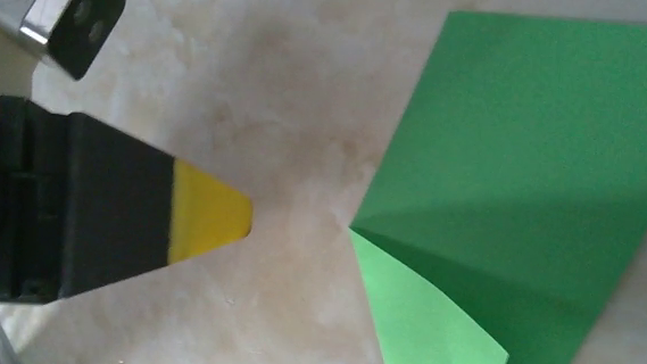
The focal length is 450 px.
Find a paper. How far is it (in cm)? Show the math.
Position in the image: (498, 205)
Edge pixels: (391, 141), (635, 253)
Size in the image = sqrt((635 - 391)^2 + (253 - 141)^2) = 268 px
Actual size ≈ 9.8 cm
Distance from the camera = focal length * actual size / size in the image = 450 * 9.8 / 268 = 16.5 cm
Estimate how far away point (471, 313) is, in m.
0.168
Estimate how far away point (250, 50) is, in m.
0.259
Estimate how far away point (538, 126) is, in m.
0.162
